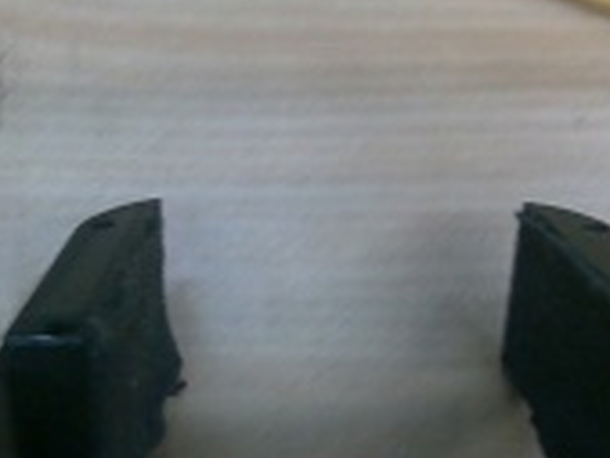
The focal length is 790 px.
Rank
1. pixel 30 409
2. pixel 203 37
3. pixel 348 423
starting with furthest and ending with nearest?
pixel 203 37 → pixel 348 423 → pixel 30 409

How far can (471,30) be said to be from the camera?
0.434 feet

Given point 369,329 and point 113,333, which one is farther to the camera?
point 369,329

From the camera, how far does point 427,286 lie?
11.5 centimetres

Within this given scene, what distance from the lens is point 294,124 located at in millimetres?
124

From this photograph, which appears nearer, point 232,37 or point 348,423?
point 348,423

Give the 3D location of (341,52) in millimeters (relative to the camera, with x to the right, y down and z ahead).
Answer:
(6, -29, 130)

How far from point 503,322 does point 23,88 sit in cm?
8.3

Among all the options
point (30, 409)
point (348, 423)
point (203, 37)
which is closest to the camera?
point (30, 409)

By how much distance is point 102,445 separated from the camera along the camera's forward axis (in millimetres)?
71

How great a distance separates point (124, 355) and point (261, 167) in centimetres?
5.1

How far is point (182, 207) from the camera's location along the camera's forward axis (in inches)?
4.65

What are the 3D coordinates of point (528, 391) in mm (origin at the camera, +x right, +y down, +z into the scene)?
(29, 21, 103)

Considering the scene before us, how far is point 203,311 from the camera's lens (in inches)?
4.42

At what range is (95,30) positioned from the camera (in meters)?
0.129

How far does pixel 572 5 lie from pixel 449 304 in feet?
0.190

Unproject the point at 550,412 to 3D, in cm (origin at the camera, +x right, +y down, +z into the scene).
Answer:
(2.7, 2.0, 8.6)

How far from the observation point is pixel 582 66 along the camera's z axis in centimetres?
13.1

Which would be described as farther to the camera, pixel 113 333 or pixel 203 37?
pixel 203 37

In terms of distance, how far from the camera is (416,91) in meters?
0.127

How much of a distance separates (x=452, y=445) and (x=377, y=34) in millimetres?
67

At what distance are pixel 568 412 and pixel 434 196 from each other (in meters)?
0.046

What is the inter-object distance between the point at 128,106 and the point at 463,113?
5.3cm
